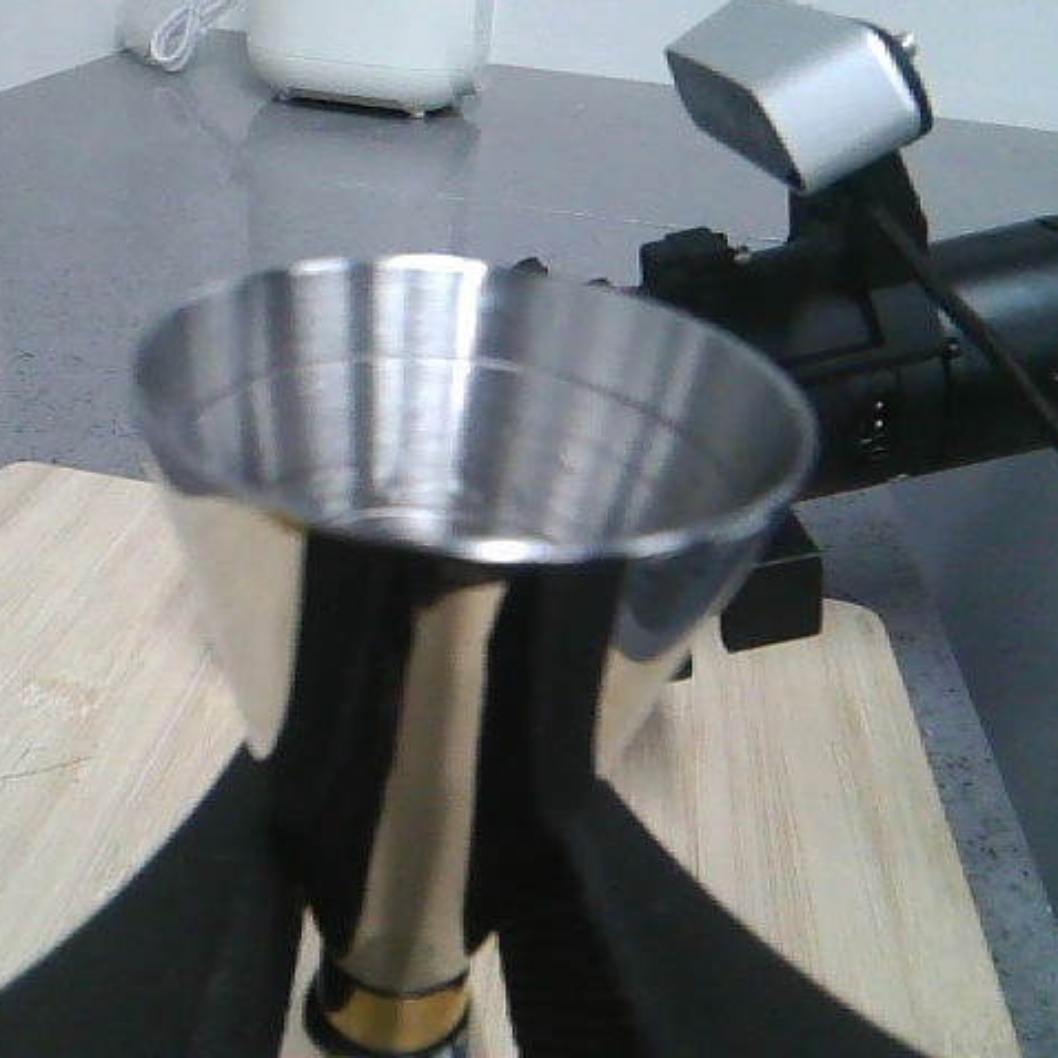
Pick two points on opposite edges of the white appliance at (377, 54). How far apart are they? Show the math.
Actual span ≈ 20.6 cm
Opposite edges: (249, 54), (486, 54)
Span in pixels = 486 − 249 = 237 px
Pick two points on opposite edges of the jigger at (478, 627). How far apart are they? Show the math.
Actual span ≈ 3.6 cm
Opposite edges: (236, 696), (757, 549)
Span in pixels = √((757 − 236)² + (696 − 549)²) = 541 px
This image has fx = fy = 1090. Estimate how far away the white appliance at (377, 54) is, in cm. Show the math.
Depth = focal length × actual span / span in pixels = 1090 × 20.6 / 237 = 94.7 cm
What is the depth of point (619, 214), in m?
0.755
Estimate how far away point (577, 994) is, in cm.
8.1
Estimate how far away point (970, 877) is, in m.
0.268
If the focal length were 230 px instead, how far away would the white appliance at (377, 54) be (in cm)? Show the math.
Depth = focal length × actual span / span in pixels = 230 × 20.6 / 237 = 20.0 cm
